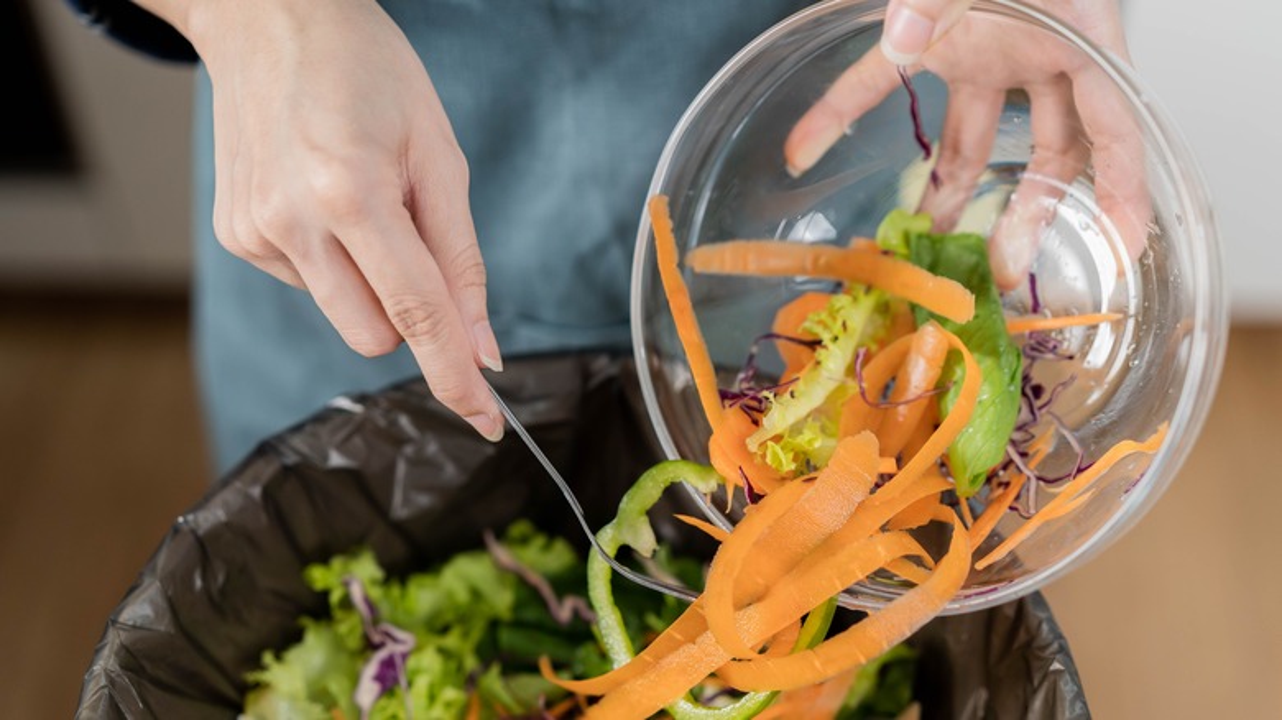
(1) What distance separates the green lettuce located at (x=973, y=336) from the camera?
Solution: about 60.2 centimetres
